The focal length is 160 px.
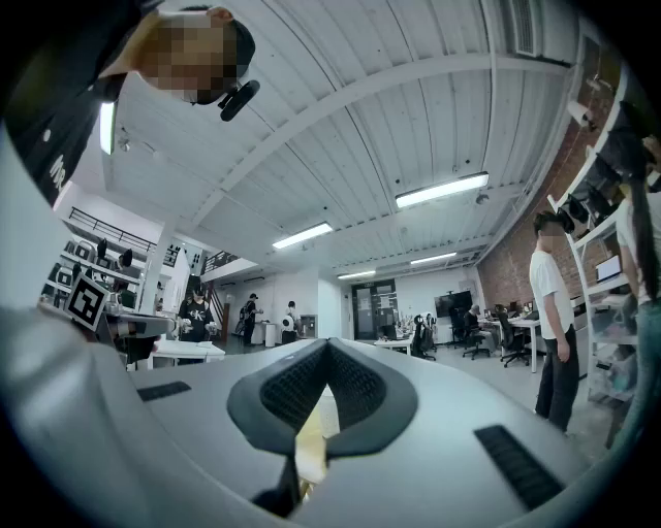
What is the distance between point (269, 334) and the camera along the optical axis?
4558 mm

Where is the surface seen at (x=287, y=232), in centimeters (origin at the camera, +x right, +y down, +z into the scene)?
(-88.1, -64.3, 330.7)

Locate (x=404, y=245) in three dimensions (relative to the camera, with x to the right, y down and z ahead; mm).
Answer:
(2031, -432, 3923)

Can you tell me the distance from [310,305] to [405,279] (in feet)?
11.61

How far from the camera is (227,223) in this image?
2.85 m

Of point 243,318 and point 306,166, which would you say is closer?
point 306,166

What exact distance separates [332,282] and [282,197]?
3.53 metres

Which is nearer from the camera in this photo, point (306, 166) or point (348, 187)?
point (306, 166)

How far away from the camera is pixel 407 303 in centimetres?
509.8

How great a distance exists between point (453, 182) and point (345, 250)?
293.6 centimetres

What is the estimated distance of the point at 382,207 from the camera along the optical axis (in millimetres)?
2566

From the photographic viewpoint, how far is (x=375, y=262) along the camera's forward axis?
478.0cm

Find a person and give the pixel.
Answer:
(552, 320)

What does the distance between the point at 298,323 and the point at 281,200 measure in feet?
11.29

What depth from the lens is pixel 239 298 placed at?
5.73 m

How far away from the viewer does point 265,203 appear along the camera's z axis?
241.9cm

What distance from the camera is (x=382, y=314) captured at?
210.04 inches

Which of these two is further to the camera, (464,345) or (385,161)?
(464,345)
